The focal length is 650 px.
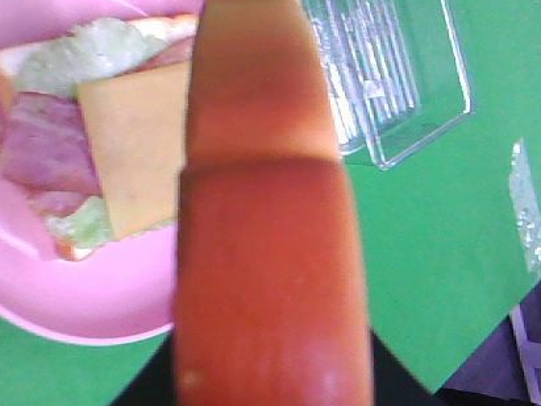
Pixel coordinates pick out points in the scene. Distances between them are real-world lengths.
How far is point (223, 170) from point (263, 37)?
0.089ft

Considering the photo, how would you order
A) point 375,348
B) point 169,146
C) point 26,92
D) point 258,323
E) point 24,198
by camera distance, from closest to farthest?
point 258,323
point 375,348
point 26,92
point 24,198
point 169,146

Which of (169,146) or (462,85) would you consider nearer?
(169,146)

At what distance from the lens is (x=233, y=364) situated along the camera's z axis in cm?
6.1

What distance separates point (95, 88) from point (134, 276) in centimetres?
10.7

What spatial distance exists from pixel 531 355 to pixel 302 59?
2.269m

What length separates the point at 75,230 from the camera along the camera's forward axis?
319mm

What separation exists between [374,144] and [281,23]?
1.168 feet

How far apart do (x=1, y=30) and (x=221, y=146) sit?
0.941 feet

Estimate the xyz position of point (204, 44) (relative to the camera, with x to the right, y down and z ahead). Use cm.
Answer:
(-0.9, -2.2, 8.8)

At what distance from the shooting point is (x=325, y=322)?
6.2 cm

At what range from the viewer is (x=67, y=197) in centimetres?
31.3

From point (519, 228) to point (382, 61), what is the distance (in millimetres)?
269

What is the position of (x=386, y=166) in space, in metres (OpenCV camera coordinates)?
(0.080, -0.025, 0.449)

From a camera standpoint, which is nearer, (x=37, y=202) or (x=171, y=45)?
(x=37, y=202)

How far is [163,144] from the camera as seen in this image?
346 millimetres

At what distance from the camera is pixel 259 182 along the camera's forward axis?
0.218ft

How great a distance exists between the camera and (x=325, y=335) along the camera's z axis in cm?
6.2

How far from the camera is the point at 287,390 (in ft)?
0.199

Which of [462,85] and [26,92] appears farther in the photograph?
[462,85]

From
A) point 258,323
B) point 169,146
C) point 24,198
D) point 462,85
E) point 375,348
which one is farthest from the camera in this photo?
point 462,85

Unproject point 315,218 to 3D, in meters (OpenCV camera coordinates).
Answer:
(0.004, 0.002, 0.065)

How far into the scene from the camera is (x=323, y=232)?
65 millimetres
